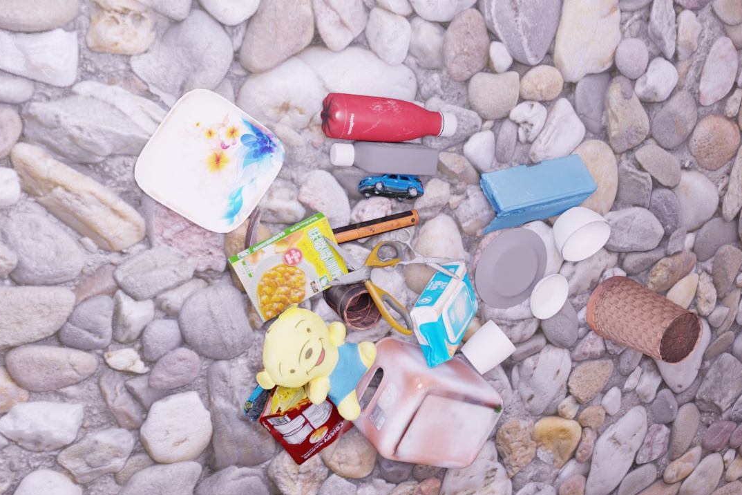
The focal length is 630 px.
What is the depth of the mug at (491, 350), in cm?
131.5
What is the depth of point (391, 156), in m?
1.051
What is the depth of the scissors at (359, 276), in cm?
106.8
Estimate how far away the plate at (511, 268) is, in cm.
130.7
